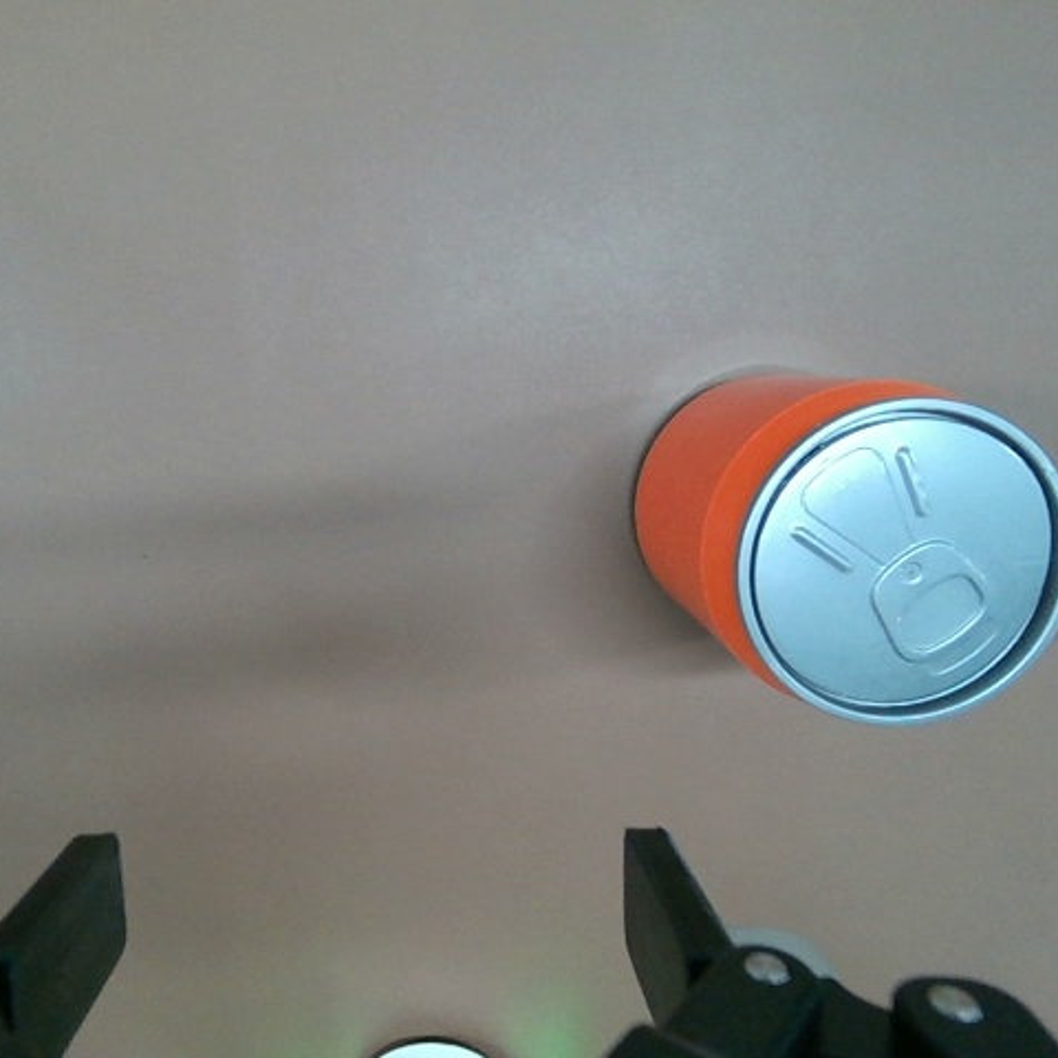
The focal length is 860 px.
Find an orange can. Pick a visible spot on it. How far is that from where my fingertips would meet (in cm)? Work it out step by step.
Where the fingertips would meet: pixel (374, 843), depth: about 16.4 cm
Orange can: pixel (869, 534), depth: about 41.3 cm
Ahead = object depth - fingertip depth = 41.3 - 16.4 = 24.9 cm
Right of the fingertips: about 22.4 cm
Down from the fingertips: about -5.9 cm
Distance = sqrt(ahead^2 + right^2 + down^2) = sqrt(24.9^2 + 22.4^2 + (-5.9)^2) = 34.0 cm
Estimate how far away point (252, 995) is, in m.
0.715
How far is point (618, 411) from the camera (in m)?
0.602
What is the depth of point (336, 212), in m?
0.581
